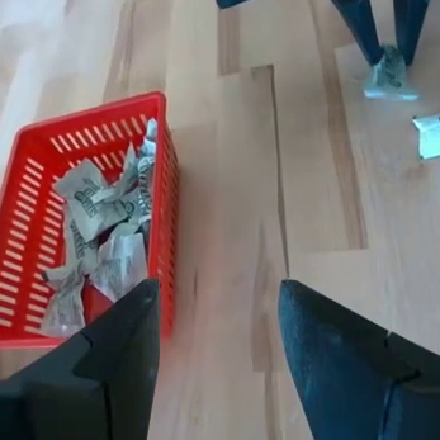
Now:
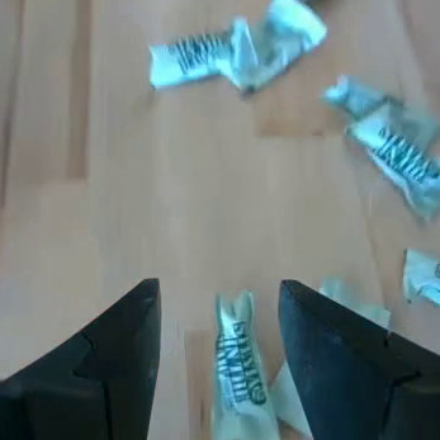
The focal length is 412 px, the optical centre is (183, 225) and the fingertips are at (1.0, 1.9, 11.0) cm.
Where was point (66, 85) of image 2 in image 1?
[330, 162]
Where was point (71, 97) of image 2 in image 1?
[338, 172]
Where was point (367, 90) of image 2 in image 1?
out of view
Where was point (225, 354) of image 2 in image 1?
out of view
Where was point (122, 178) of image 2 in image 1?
[405, 248]
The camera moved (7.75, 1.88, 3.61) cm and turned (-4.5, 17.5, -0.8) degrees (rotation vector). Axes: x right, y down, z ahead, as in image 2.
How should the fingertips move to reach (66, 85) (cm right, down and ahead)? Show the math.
Same point in image 1: (330, 162)
Lens distortion: small
Without the rotation = (330, 162) rotated by (4.5, -17.5, 0.8) degrees = (200, 134)
Disparity in x = 200 − 66 = 134 px
Pixels from centre = 200 − 183 = 17 px
Depth = (focal length × move right − pixels from centre × move ahead) / disparity = (412 × 7.75 − 17 × 3.61) / 134 = (3193 − 61.37) / 134 = 3131.63 / 134 = 23.4 cm
Right of the camera = (x − centre x) × depth / focal length = (66 − 183) × 23.4 / 412 = -6.6 cm
Down from the camera = (y − centre y) × depth / focal length = (85 − 225) × 23.4 / 412 = -8.0 cm
From the fingertips = (right, down, depth) − fingertips = (-6.6, -8.0, 23.4) − (1.0, 1.9, 11.0) = (-7.6, -9.9, 12.4) cm
Is that point where the fingertips would close? no
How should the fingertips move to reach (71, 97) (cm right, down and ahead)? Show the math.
Same point in image 1: (338, 172)
Lens distortion: small
Without the rotation = (338, 172) rotated by (4.5, -17.5, 0.8) degrees = (207, 144)
Disparity in x = 207 − 71 = 136 px
Pixels from centre = 207 − 183 = 24 px
Depth = (focal length × move right − pixels from centre × move ahead) / disparity = (412 × 7.75 − 24 × 3.61) / 136 = (3193 − 86.64) / 136 = 3106.36 / 136 = 22.8 cm
Right of the camera = (x − centre x) × depth / focal length = (71 − 183) × 22.8 / 412 = -6.2 cm
Down from the camera = (y − centre y) × depth / focal length = (97 − 225) × 22.8 / 412 = -7.1 cm
From the fingertips = (right, down, depth) − fingertips = (-6.2, -7.1, 22.8) − (1.0, 1.9, 11.0) = (-7.2, -9.0, 11.8) cm
Is that point where the fingertips would close? no
